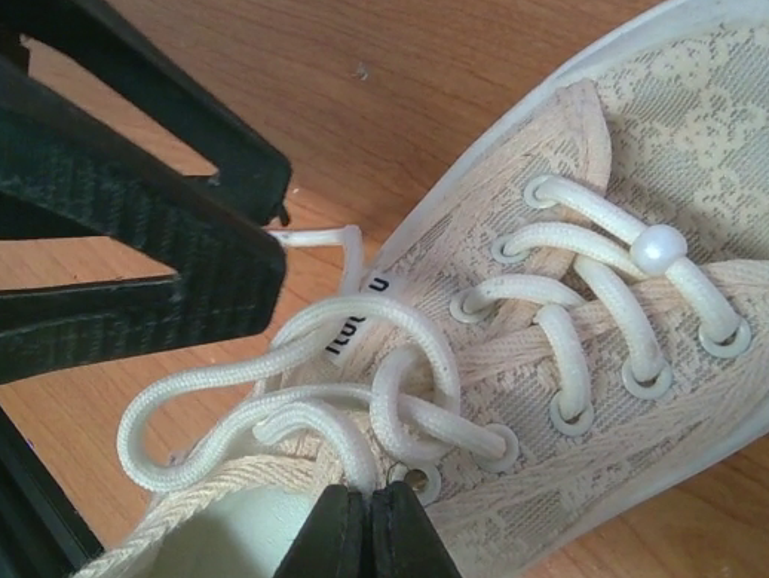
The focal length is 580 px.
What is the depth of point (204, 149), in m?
0.12
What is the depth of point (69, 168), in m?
0.07
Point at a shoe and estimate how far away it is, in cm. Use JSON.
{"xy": [599, 311], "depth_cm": 11.1}
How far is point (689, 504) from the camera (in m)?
0.15
